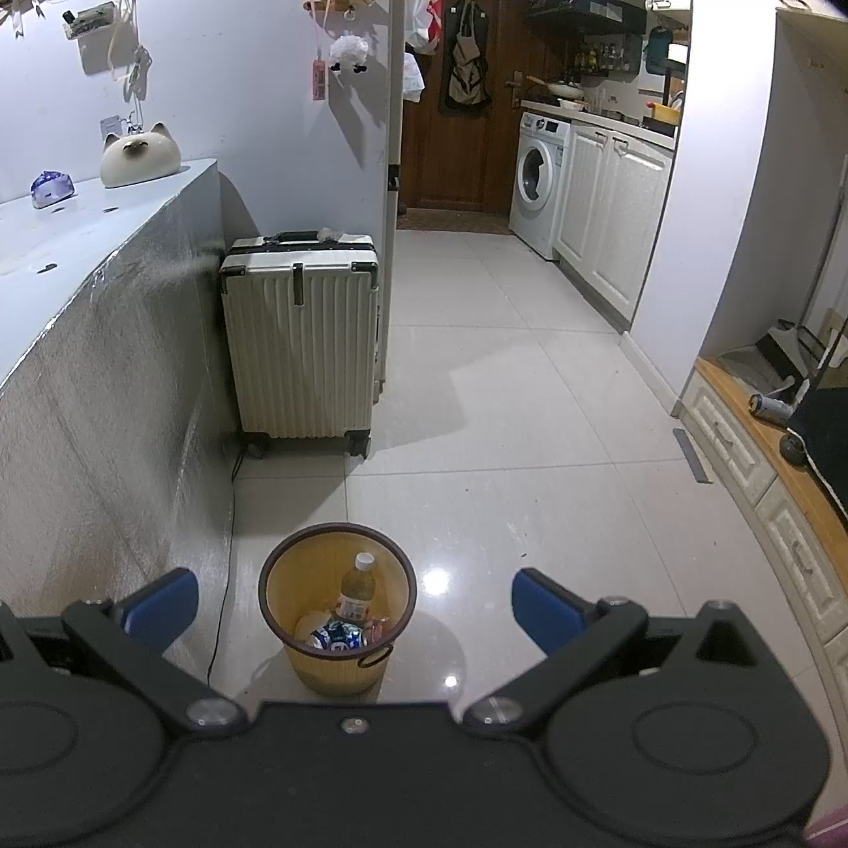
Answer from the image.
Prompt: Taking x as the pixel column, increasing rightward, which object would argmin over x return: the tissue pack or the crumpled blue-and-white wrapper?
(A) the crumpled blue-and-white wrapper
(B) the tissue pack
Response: B

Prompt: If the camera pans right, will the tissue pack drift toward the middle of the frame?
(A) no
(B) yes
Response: A

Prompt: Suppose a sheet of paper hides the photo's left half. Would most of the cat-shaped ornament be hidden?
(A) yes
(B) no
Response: A

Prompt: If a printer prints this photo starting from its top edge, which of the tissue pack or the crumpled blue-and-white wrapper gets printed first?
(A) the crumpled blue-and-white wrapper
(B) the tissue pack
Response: B

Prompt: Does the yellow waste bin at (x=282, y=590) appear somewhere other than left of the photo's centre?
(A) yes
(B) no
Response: B

